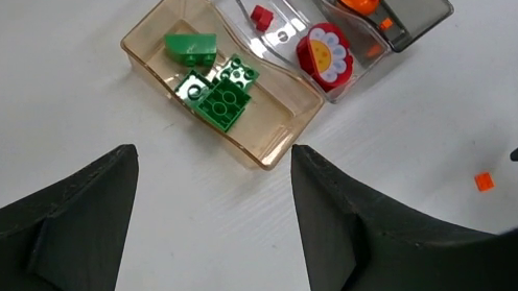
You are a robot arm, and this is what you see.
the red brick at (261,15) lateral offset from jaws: 4.1 centimetres to the right.
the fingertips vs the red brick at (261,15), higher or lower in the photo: Lower.
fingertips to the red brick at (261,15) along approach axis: 24.7 centimetres.
